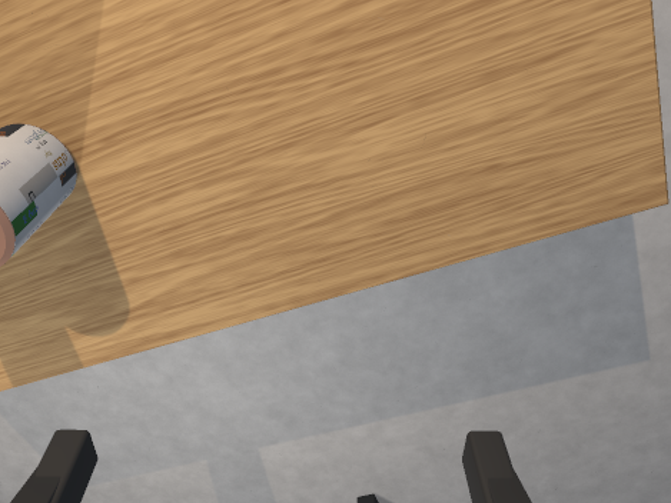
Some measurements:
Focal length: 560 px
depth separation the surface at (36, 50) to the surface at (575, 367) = 0.98 m
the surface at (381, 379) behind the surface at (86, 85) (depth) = 1.01 m
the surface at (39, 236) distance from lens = 0.50 m
